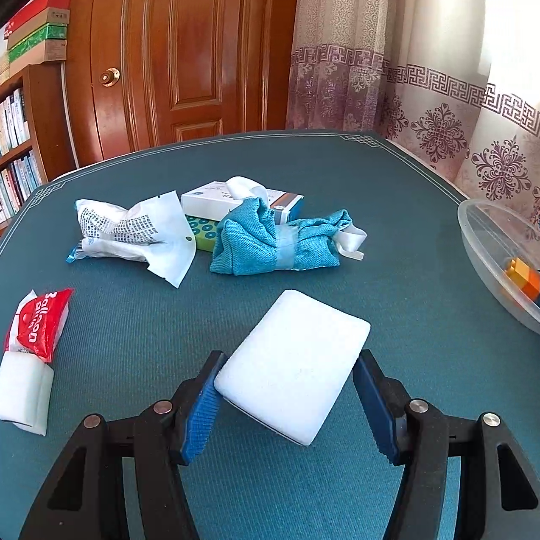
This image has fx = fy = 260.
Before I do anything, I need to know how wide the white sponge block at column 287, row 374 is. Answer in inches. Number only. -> 1.7
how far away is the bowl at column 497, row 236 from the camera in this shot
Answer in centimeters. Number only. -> 28.3
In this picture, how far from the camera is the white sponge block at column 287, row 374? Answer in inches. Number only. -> 3.8
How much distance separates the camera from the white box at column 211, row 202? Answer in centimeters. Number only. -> 20.8
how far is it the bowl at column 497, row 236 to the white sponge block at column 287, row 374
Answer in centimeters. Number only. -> 36.1
